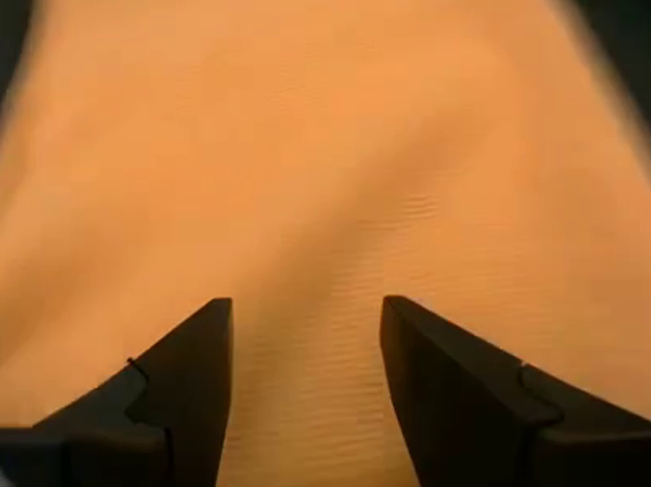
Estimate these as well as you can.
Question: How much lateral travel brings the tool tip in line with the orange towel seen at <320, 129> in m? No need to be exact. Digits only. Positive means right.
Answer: 0.01

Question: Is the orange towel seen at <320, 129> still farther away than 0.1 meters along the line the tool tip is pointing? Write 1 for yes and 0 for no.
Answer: 0

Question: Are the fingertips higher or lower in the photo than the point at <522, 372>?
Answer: higher

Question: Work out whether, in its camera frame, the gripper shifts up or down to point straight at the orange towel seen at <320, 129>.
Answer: up

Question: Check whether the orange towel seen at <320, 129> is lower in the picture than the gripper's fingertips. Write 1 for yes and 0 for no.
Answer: 0

